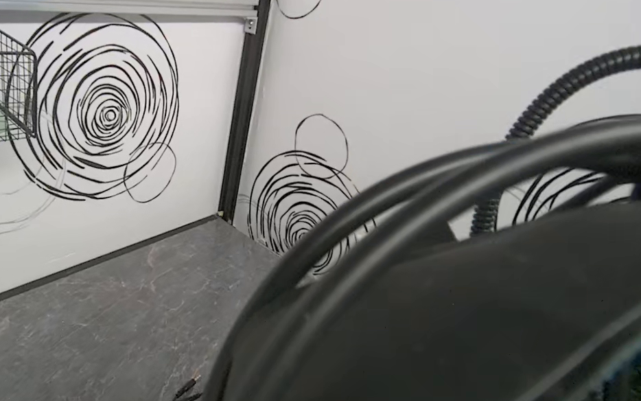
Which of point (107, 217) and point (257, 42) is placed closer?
point (107, 217)

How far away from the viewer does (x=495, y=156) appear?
7.6 cm

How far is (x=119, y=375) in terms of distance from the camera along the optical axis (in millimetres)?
570

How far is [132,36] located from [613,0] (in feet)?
2.08

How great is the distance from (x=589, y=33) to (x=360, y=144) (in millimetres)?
334

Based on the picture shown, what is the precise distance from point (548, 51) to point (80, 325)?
731 mm

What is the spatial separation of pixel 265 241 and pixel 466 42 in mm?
533

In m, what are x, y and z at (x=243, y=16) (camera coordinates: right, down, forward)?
(-0.153, -0.327, 0.865)

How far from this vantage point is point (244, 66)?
0.92 m

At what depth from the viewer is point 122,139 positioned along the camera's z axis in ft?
2.47

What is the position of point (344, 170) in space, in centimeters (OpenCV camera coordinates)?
(3.2, -5.1, 88.1)

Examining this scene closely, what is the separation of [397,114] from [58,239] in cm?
60.4

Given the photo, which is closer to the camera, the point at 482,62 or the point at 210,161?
the point at 482,62

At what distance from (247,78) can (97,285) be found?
18.99 inches

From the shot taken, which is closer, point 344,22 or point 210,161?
point 344,22

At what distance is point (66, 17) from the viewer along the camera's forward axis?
1.936ft

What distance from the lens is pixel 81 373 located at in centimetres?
55.3

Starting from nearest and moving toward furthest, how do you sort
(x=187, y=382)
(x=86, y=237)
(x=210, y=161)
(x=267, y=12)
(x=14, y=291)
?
(x=187, y=382), (x=14, y=291), (x=86, y=237), (x=267, y=12), (x=210, y=161)

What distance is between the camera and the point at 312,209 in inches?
36.97

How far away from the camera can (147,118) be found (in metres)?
0.78

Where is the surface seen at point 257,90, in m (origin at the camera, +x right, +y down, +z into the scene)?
(-0.140, -0.213, 0.953)

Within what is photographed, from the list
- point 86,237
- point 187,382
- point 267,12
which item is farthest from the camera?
point 267,12

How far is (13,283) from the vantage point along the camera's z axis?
664mm
